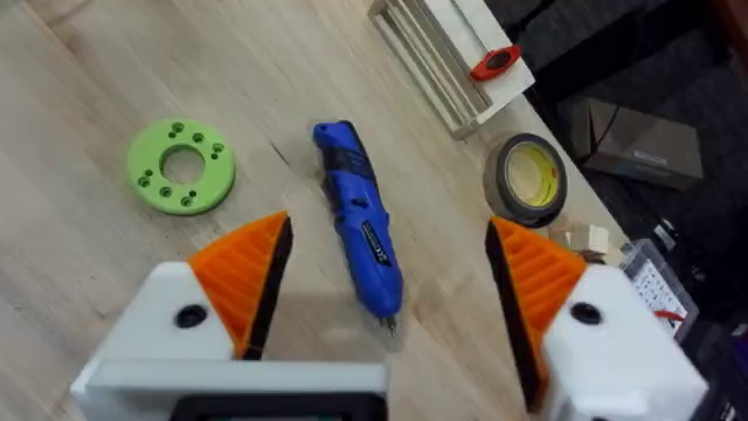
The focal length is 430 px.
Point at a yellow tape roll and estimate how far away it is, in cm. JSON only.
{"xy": [527, 176], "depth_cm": 54.5}
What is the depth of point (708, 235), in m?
1.990
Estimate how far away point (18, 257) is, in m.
0.346
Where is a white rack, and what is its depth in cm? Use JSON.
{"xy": [450, 53], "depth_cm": 48.3}
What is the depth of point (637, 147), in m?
1.742
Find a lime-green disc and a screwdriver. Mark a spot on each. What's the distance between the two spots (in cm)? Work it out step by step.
Lime-green disc: pixel (181, 166), depth ~ 40.0 cm
Screwdriver: pixel (359, 234), depth ~ 41.3 cm
Gap across the image ~ 17.8 cm
Depth gap = 41.3 - 40.0 = 1.3 cm
Straight-line distance = sqrt(gap across the image**2 + depth gap**2) = sqrt(17.8**2 + 1.3**2) = 17.8 cm
